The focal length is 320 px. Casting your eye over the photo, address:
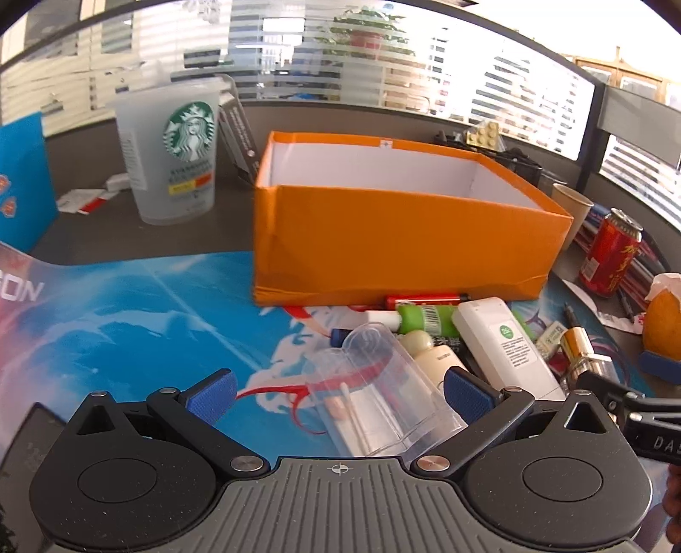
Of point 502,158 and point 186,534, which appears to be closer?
point 186,534

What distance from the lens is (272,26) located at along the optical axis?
354mm

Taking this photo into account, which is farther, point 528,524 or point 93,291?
point 93,291

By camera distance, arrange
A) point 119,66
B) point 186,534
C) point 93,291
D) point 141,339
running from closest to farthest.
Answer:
point 186,534 → point 141,339 → point 93,291 → point 119,66

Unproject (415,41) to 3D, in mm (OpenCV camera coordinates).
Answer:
(121, -415, 389)

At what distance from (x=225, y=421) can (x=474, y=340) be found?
178 mm

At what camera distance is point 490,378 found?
0.653 ft

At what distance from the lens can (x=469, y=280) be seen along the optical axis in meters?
0.26

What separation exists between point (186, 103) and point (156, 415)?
12.97 inches

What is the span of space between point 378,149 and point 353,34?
23.1cm

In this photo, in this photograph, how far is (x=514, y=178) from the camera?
1.071ft

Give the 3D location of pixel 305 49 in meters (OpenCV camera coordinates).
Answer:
(-0.056, -0.384, 0.388)

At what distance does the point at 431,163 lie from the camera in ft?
1.27

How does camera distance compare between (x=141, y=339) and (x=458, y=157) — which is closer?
(x=141, y=339)

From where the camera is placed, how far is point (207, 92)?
282 mm

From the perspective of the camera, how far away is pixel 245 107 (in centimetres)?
43.1

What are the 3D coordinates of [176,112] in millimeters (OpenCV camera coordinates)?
(-179, -195, 269)

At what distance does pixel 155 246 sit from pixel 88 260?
9.2cm

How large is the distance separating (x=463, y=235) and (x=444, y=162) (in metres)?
0.21

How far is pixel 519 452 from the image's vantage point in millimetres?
58

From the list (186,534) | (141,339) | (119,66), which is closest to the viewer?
(186,534)

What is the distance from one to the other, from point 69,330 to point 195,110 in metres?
0.26

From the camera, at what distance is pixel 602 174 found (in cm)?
50.1
